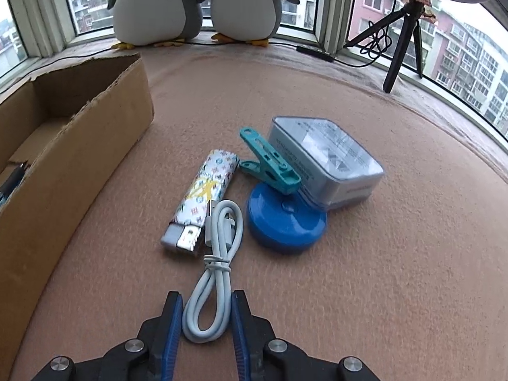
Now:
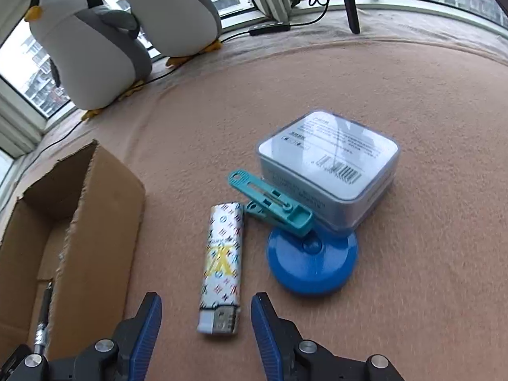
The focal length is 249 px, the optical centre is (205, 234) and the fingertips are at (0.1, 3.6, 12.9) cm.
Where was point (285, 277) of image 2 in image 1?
[258, 220]
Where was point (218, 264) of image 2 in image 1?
[202, 192]
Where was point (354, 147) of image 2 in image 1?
[349, 153]
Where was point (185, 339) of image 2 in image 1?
[141, 250]
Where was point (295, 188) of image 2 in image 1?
[293, 158]
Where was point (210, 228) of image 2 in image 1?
[204, 164]
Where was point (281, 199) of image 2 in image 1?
[279, 160]
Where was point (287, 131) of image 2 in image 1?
[301, 120]
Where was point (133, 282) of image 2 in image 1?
[108, 186]
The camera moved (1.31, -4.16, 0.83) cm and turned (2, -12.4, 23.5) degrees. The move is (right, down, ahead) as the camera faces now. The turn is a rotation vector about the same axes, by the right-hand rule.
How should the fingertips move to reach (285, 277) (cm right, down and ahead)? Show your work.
Same point in image 1: (258, 220)
Lens distortion: small
Corrected for the turn = (258, 220) rotated by (-2, 12.4, -23.5) degrees = (307, 195)
Parallax in y = 195 - 277 = -82 px
Pixels from centre = 195 - 234 = -39 px
Depth = (focal length * move down - pixels from centre * move ahead) / parallax = (249 * (-4.16) - (-39) * 0.83) / (-82) = (-1035.84 - (-32.37)) / (-82) = -1003.47 / (-82) = 12.2 cm
Right of the camera ~ 4.2 cm
Down from the camera ~ 2.2 cm
From the fingertips = (right, down, depth) - fingertips = (4.2, 2.2, 12.2) - (0.1, 3.6, 12.9) = (4.1, -1.4, -0.7) cm
Is that point where the fingertips would close? maybe
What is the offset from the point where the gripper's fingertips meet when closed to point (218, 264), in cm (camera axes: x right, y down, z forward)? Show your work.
Same point in image 1: (202, 192)
Lens distortion: small
Corrected for the turn = (202, 192) rotated by (-2, 12.4, -23.5) degrees = (240, 194)
Parallax in y = 194 - 264 = -70 px
Pixels from centre = 194 - 234 = -40 px
Depth = (focal length * move down - pixels from centre * move ahead) / parallax = (249 * (-4.16) - (-40) * 0.83) / (-70) = (-1035.84 - (-33.2)) / (-70) = -1002.64 / (-70) = 14.3 cm
Right of the camera = (x - centre x) * depth / focal length = (218 - 205) * 14.3 / 249 = 0.7 cm
Down from the camera = (y - centre y) * depth / focal length = (264 - 234) * 14.3 / 249 = 1.7 cm
From the fingertips = (right, down, depth) - fingertips = (0.7, 1.7, 14.3) - (0.1, 3.6, 12.9) = (0.6, -1.9, 1.4) cm
Is that point where the fingertips would close? no
